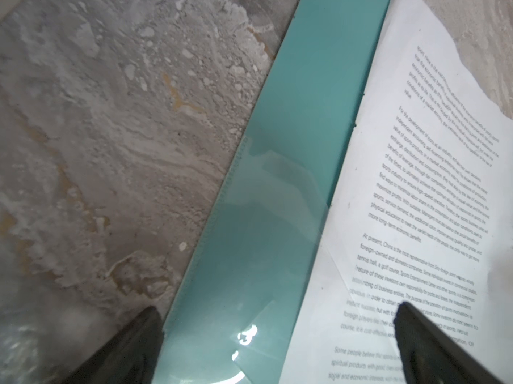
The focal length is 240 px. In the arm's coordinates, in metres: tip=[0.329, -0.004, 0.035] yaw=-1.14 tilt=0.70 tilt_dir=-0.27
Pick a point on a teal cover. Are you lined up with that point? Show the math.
Teal cover: pixel (234, 310)
Spot straight below the gripper: (250, 293)
Offset right in the picture ≈ -0.008 m
Offset up in the picture ≈ -0.006 m
Picture right, in the arm's axes = (cos(yaw), sin(yaw)) = (cos(-1.14), sin(-1.14)) = (0.418, -0.909)
Picture up, in the arm's axes = (-sin(yaw), cos(yaw)) = (0.909, 0.418)
Move = offset right × picture right + offset up × picture up = -0.008 × (0.418, -0.909) + (-0.006) × (0.909, 0.418) = (-0.009, 0.005) m
Target = tip + move = (0.329, -0.004) + (-0.009, 0.005) = (0.320, 0.001) m
Length of the move = √((-0.009)² + 0.005²) = 0.010 m
Lined up (within 0.02 m)? 0.010 < 0.02, so yes
